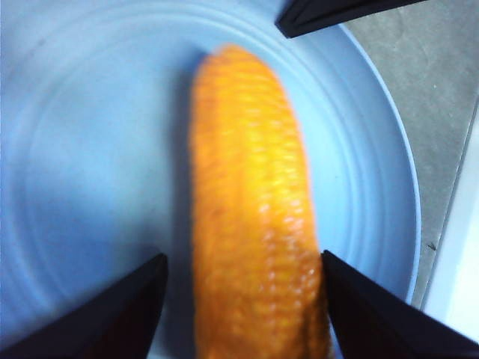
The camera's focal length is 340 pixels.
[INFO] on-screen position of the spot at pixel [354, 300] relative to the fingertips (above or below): below
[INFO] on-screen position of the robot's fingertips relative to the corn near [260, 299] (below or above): above
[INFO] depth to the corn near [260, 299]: 100 millimeters
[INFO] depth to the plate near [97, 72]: 138 millimeters
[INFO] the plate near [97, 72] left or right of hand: left
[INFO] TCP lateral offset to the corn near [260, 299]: 3 millimeters to the right
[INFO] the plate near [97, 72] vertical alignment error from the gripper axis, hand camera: 63 millimeters up
